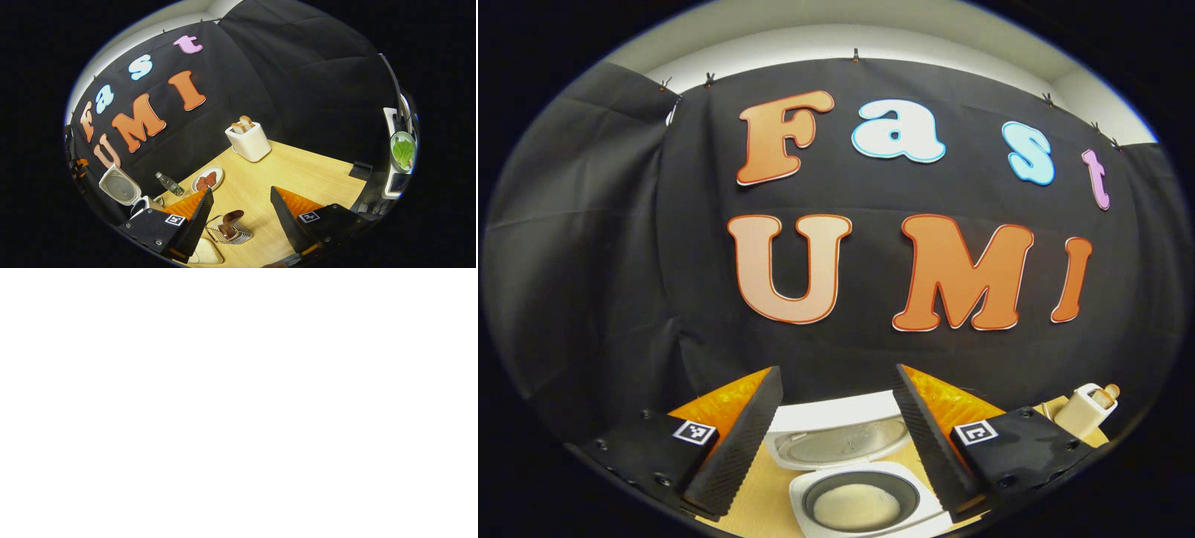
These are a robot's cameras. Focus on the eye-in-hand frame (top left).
which one is more distant point (181, 90) or point (316, 166)
Answer: point (181, 90)
Which has the lower depth value, point (283, 64) or point (247, 54)?
Answer: point (283, 64)
Could you estimate how far point (255, 49) is from the camera? Answer in inches.
Answer: 26.4
Checking: how far is point (286, 142) from my camera right now? Answer in inches.
Answer: 42.2
How far into the scene is point (166, 89), counting from the camera? Answer in inches.
Answer: 24.5
